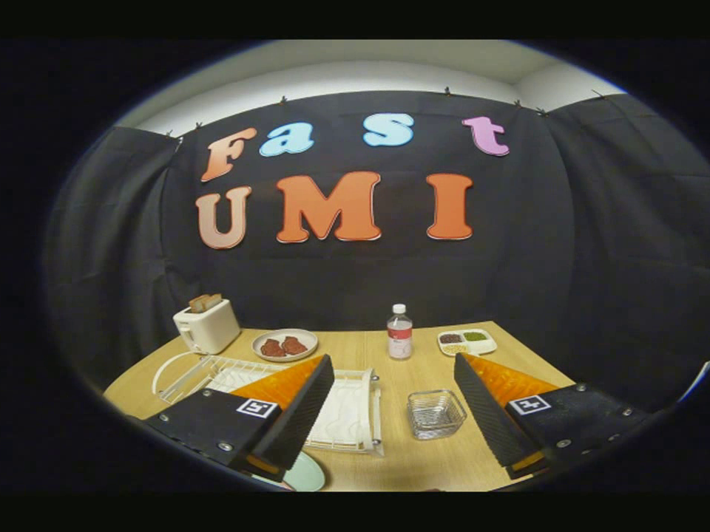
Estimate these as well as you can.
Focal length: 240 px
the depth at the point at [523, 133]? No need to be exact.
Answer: Around 0.61 m
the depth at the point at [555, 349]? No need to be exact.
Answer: Around 0.69 m
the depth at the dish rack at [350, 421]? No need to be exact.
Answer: Around 0.34 m
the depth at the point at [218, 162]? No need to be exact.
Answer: Around 0.76 m
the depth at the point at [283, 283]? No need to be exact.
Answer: Around 0.80 m
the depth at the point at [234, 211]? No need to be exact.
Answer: Around 0.78 m
